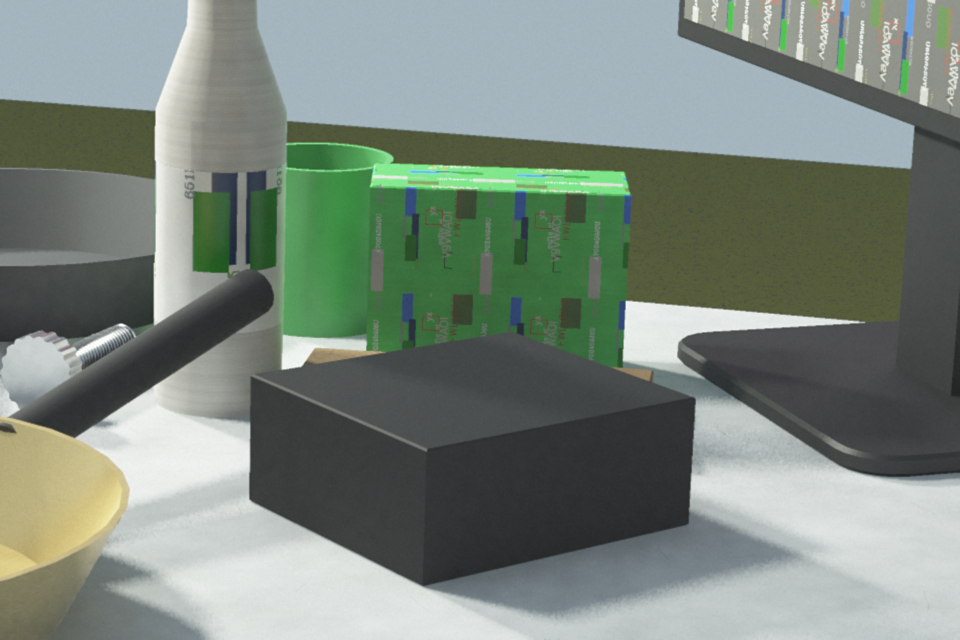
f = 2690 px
Q1. Give me the direct distance from the box at column 498, row 257 to the bolt at column 54, row 360. Round it.
A1. 0.2 m

Q2. Is the point at column 757, row 311 set back farther from the camera than the point at column 200, row 550? Write 1 for yes and 0 for no.
A2. 1

Q3. How big is the depth gap between the point at column 124, row 181 and the bolt at column 54, row 360? Round it.
A3. 0.3 m

Q4. Along the viewing direction, how far away is the box at column 498, row 257? Round it.
A4. 1.3 m

Q5. What's the camera depth reading for the point at column 766, row 340? Round it.
A5. 1.4 m

Q6. Of the two, the point at column 388, row 155 and the point at column 106, row 414, which one is farther back?
A6. the point at column 388, row 155

